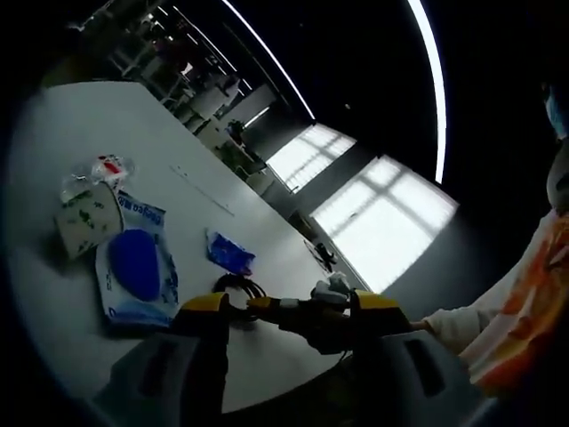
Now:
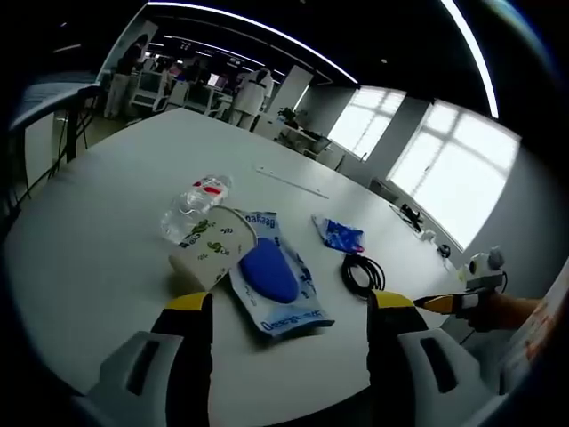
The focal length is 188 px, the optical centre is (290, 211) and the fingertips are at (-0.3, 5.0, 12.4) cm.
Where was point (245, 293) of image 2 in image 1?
[105, 275]
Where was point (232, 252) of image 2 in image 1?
[96, 227]
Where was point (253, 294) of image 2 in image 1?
[112, 279]
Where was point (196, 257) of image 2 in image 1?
[66, 220]
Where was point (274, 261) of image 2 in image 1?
[142, 255]
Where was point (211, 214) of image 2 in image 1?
[95, 187]
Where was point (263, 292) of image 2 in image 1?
[121, 280]
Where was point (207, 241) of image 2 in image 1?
[80, 208]
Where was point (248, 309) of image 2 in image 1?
[101, 290]
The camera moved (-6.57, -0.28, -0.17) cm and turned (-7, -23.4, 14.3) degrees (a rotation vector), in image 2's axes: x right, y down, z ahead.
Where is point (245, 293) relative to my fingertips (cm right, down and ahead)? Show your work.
In image 1: (105, 275)
Lens distortion: too large to triangulate
Estimated depth: about 19.4 cm
Right of the camera: about -5.0 cm
Down from the camera: about 9.3 cm
Offset = (right, down, depth) - fingertips = (-5.0, 9.3, 19.4) - (-0.3, 5.0, 12.4) = (-4.7, 4.3, 7.0) cm
If I closed now, would that point be between the fingertips? no
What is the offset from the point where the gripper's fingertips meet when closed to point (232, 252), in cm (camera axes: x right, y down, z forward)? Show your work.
In image 1: (96, 227)
Lens distortion: too large to triangulate
Estimated depth: about 17.6 cm
Right of the camera: about -5.7 cm
Down from the camera: about 4.1 cm
Offset = (right, down, depth) - fingertips = (-5.7, 4.1, 17.6) - (-0.3, 5.0, 12.4) = (-5.4, -0.9, 5.2) cm
If I closed now, would that point be between the fingertips? no
